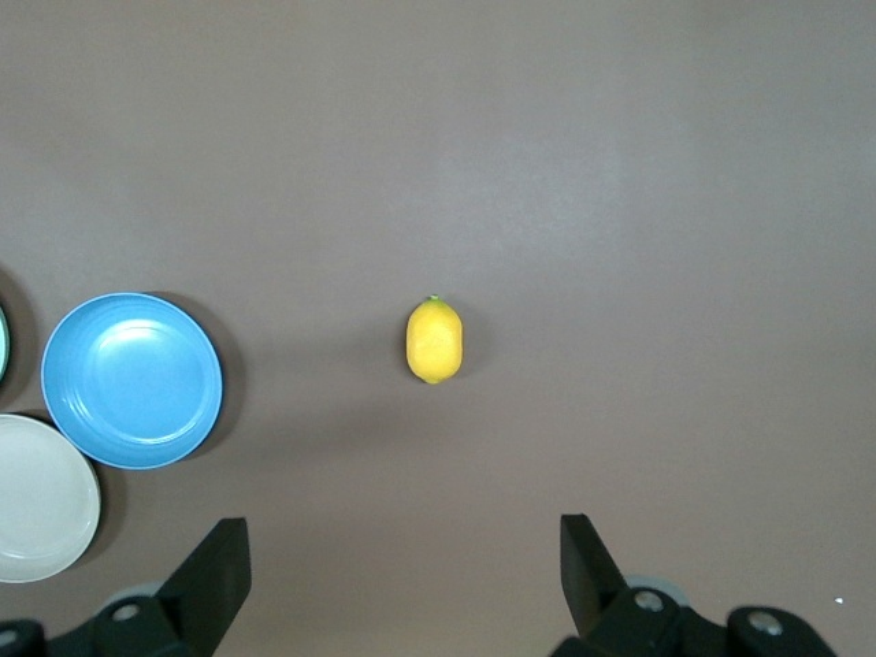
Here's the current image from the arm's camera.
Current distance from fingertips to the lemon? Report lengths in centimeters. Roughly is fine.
38

